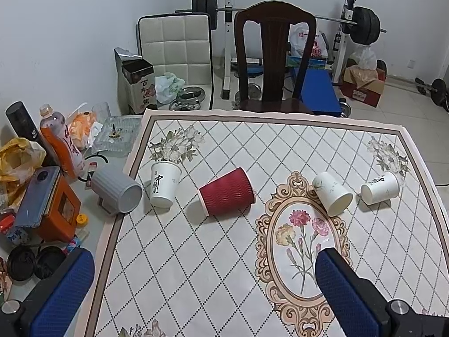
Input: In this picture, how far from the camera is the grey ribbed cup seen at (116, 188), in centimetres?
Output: about 56.0 centimetres
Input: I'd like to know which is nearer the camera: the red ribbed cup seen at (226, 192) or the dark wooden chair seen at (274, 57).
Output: the red ribbed cup
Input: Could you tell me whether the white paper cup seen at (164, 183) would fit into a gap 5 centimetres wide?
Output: no
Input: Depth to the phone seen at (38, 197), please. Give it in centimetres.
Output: about 49.1 centimetres
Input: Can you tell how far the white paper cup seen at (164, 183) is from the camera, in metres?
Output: about 0.586 metres
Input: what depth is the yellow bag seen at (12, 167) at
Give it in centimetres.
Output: about 50.2 centimetres
